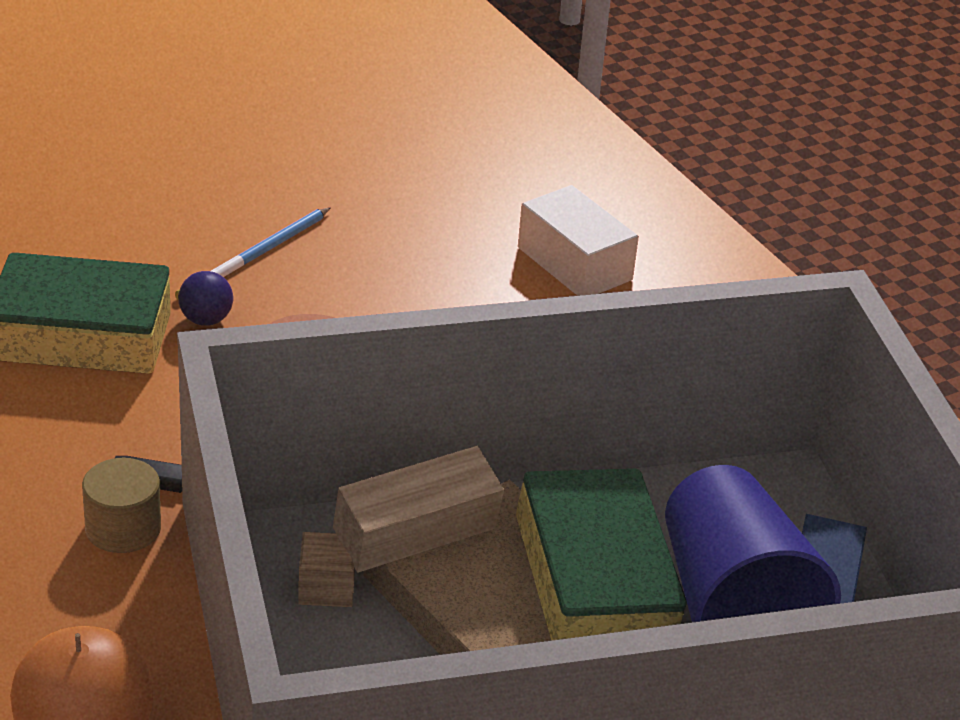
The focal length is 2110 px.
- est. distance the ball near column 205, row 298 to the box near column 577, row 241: 0.236 meters
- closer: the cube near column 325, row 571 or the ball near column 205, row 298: The cube
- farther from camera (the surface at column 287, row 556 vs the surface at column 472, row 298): The surface at column 472, row 298
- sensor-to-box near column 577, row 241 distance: 1.321 meters
